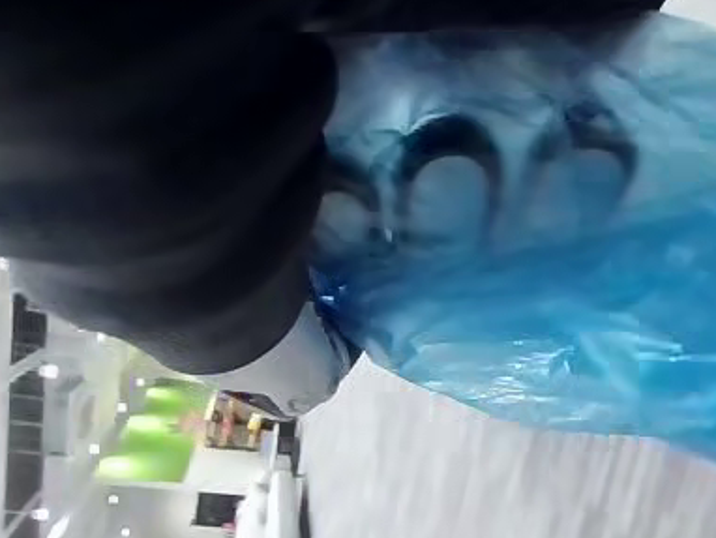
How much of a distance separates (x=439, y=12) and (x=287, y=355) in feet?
0.302

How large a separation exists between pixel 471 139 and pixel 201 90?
2.20 inches

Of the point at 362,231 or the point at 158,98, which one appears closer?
the point at 158,98

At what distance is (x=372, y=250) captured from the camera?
0.446 feet

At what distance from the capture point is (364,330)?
149mm

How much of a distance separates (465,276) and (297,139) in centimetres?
5.0

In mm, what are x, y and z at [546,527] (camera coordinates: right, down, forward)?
(444, 609, 1287)

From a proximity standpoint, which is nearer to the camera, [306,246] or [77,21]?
[77,21]

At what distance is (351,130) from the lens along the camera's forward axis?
0.129 meters

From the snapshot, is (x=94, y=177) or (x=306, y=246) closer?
(x=94, y=177)

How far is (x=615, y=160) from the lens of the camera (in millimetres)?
123

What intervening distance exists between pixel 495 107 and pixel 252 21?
53 millimetres

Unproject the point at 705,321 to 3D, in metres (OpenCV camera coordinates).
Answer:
(0.078, 0.012, 0.127)

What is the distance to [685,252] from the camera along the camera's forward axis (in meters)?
0.124

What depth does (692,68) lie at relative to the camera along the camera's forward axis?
122 mm

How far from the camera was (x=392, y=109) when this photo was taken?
12.7 centimetres

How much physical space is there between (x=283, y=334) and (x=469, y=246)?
54 mm

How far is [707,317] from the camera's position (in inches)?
4.98

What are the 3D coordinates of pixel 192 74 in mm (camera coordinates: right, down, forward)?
(-28, -33, 100)

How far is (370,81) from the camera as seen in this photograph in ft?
0.421

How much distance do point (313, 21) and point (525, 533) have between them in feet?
4.958
